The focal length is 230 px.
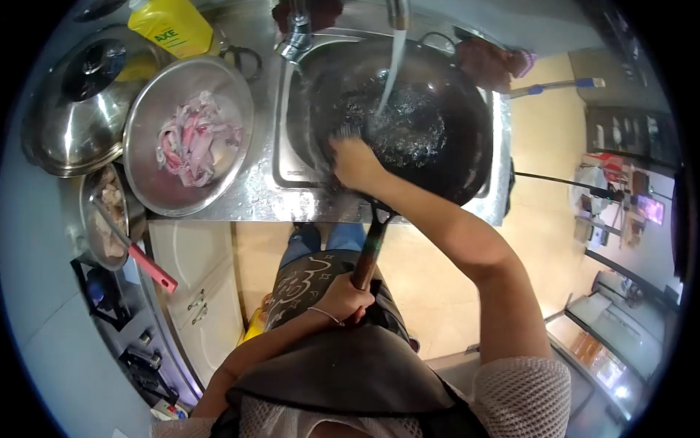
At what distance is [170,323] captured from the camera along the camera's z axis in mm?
449

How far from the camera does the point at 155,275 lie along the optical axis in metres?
0.282

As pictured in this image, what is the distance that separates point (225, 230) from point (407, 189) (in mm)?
951

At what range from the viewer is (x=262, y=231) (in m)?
1.120

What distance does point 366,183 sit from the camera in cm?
28.9

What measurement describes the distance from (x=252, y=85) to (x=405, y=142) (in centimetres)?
34.3

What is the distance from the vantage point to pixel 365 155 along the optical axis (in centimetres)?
29.9

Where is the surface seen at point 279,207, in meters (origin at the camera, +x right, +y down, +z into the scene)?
(-0.134, -0.022, 0.420)

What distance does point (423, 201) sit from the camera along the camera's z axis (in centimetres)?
26.4

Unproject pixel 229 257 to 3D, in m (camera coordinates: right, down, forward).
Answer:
(-0.582, 0.184, 0.974)

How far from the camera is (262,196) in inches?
16.15

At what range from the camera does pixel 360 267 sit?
35.7 centimetres

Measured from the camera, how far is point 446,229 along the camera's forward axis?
0.830ft

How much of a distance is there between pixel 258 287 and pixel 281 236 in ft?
1.236

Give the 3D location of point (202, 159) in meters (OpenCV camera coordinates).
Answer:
(-0.279, -0.115, 0.356)
